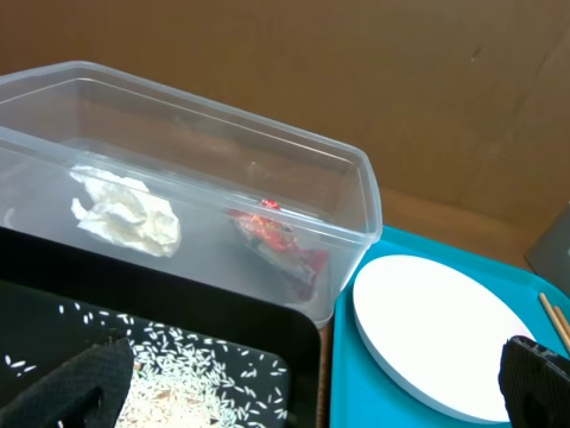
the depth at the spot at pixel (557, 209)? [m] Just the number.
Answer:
0.629
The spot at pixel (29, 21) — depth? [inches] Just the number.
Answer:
22.0
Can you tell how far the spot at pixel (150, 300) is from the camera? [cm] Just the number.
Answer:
28.3
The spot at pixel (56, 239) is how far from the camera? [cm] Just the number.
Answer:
30.2
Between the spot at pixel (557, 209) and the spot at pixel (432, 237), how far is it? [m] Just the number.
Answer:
0.291
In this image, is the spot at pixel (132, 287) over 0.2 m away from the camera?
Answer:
yes
